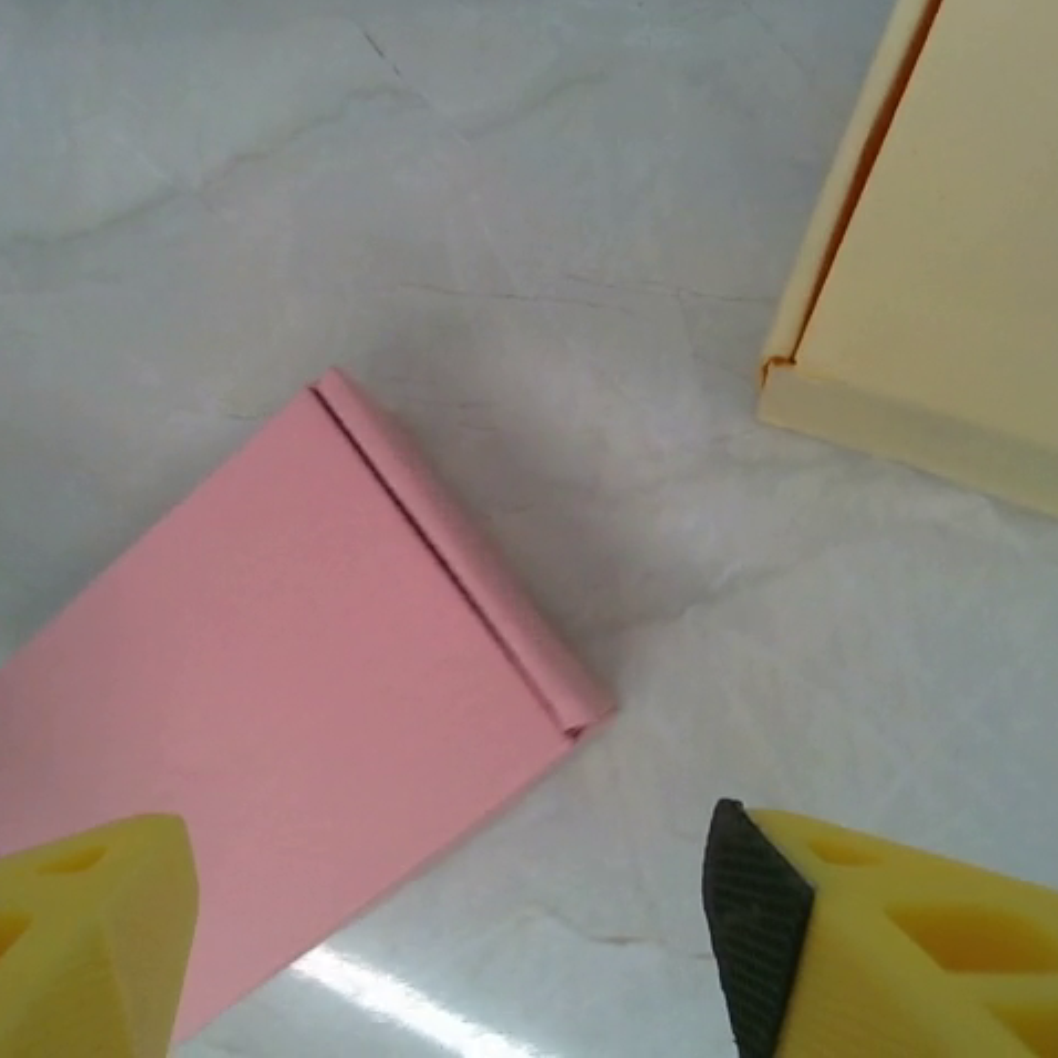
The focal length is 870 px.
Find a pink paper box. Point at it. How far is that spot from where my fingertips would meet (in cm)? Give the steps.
Where the fingertips would meet: at (452, 858), depth ≈ 9.3 cm
Pink paper box: at (308, 669), depth ≈ 19.8 cm
Ahead = object depth − fingertip depth = 19.8 − 9.3 = 10.5 cm
Right of the fingertips ≈ -3.1 cm
Down from the fingertips ≈ -0.3 cm
Distance = √(ahead² + right² + down²) = √(10.5² + (-3.1)² + (-0.3)²) = 11.0 cm
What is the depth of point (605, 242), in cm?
22.9
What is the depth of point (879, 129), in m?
0.172
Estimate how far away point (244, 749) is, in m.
0.202
